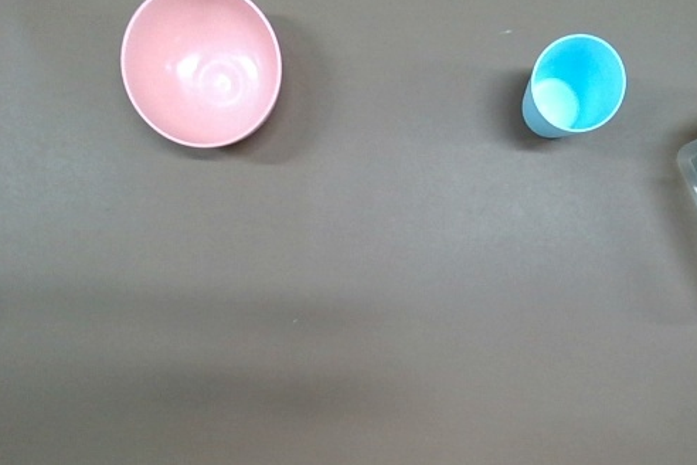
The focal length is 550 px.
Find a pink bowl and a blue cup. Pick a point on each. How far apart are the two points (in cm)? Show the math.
Pink bowl: at (200, 54), depth ≈ 49.3 cm
Blue cup: at (578, 82), depth ≈ 49.7 cm
Offset across the image ≈ 34.5 cm
Depth offset = 49.7 - 49.3 = 0.4 cm
Total distance = √(offset across the image² + depth offset²) = √(34.5² + 0.4²) = 34.5 cm
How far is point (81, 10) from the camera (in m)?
0.499
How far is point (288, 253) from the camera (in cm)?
53.0
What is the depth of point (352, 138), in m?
0.518
